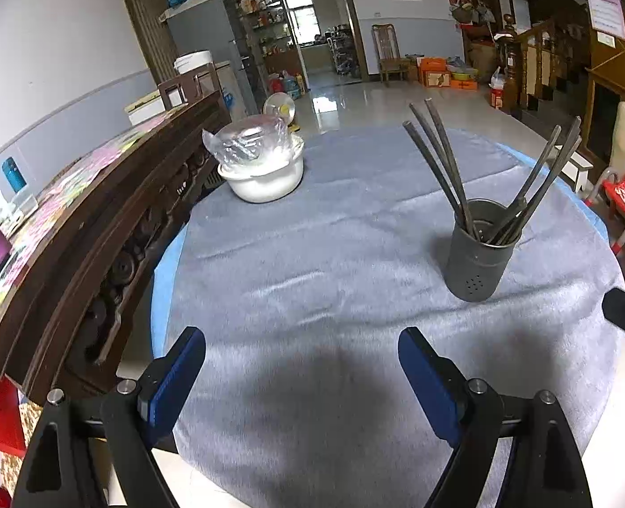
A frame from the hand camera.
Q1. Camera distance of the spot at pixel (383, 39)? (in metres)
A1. About 3.183 metres

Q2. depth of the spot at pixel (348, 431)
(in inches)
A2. About 8.7 inches

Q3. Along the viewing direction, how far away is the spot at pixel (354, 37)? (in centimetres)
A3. About 327.7 centimetres

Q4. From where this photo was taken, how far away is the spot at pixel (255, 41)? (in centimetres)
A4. About 281.9 centimetres

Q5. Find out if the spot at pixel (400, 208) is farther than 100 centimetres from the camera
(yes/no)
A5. No

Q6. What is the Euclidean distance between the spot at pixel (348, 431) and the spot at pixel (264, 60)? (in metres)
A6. About 4.543 metres

